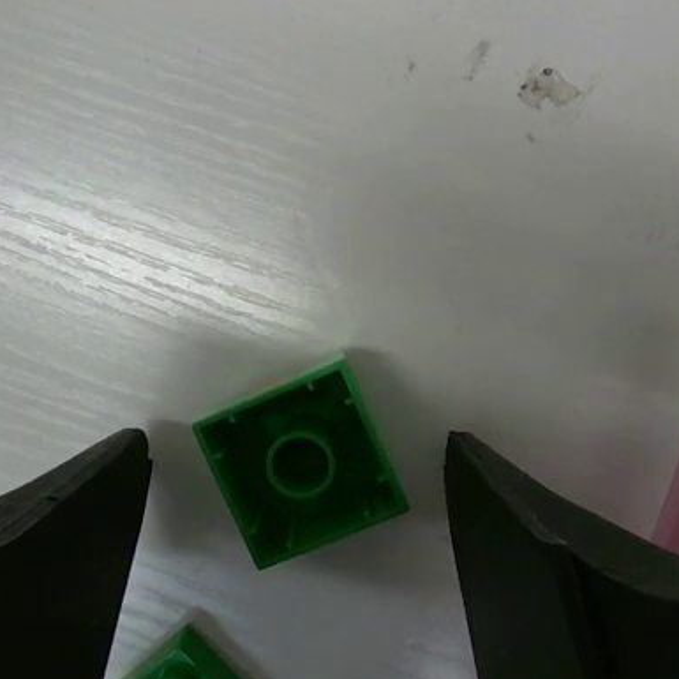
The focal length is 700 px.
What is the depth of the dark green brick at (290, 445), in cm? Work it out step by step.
Actual span ~ 3.1 cm
Edge pixels: (268, 392), (332, 541)
Apparent span = sqrt((332 - 268)**2 + (541 - 392)**2) = 162 px
Depth = focal length * actual span / apparent span = 700 * 3.1 / 162 = 13.4 cm
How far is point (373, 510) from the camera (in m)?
0.134
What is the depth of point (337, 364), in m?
0.130
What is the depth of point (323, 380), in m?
0.133
